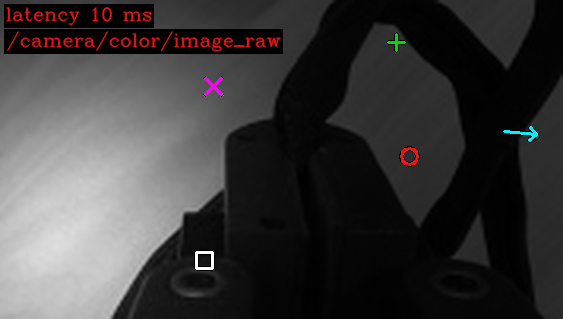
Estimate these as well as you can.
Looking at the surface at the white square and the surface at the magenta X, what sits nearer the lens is the surface at the white square.
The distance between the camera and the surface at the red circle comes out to 20.0 cm.
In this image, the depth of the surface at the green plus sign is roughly 21.0 cm.
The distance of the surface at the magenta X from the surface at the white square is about 13.5 cm.
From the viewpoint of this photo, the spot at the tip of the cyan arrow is 19.9 cm away.
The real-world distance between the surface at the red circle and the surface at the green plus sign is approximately 3.6 cm.
